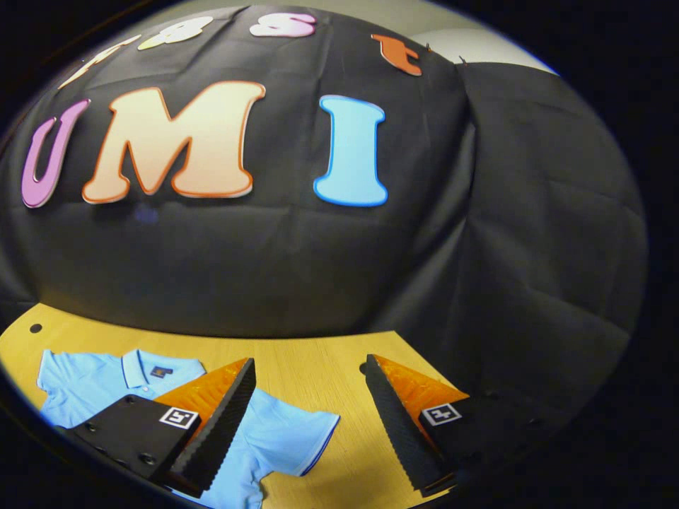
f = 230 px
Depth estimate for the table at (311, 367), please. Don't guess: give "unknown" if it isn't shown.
36.8 cm
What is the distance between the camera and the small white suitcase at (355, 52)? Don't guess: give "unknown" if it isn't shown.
unknown
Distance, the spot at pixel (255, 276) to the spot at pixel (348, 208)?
23.6 cm
